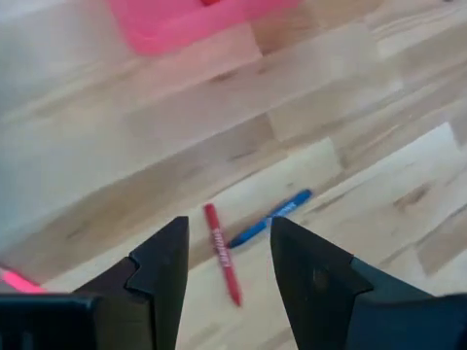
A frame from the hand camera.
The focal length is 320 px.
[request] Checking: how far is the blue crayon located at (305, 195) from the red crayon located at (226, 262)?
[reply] Roughly 9.1 centimetres.
